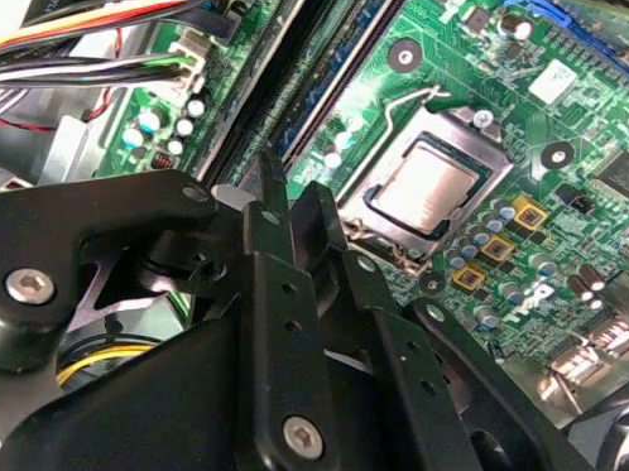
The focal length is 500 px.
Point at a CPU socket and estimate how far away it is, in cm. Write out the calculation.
Location: (418, 191)
Endpoints: (365, 244), (475, 129)
Span in pixels = √((475 − 365)² + (244 − 129)²) = 159 px
Actual span ≈ 6.3 cm
Depth = focal length × actual span ÷ span in pixels = 500 × 6.3 ÷ 159 = 19.8 cm
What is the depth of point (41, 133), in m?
0.216
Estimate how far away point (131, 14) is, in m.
0.129
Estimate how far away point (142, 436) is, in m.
0.063
